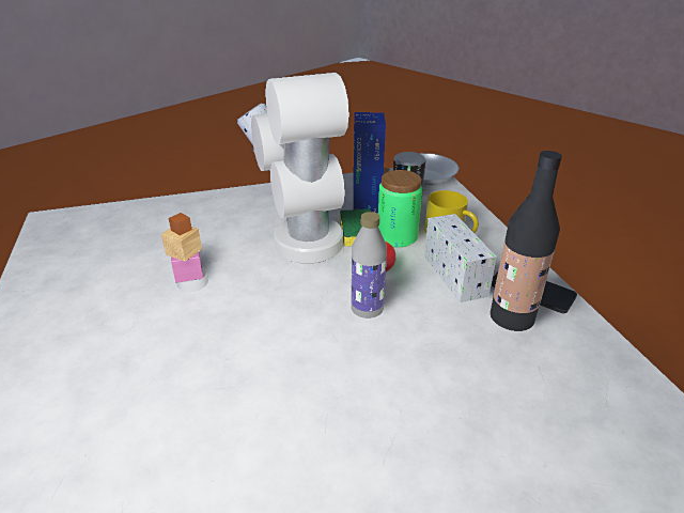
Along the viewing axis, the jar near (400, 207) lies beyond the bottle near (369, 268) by 18.5 centimeters.
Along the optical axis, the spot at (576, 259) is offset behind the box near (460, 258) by 150.0 centimeters.
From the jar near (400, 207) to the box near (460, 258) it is 18.1 centimeters.
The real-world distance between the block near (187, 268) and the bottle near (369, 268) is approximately 33.7 centimeters.
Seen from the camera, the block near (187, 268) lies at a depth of 94.3 centimeters.
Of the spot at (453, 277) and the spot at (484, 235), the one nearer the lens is the spot at (453, 277).
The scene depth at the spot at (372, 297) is 87.9 centimeters.
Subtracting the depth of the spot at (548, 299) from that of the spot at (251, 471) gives -27.2 centimeters.
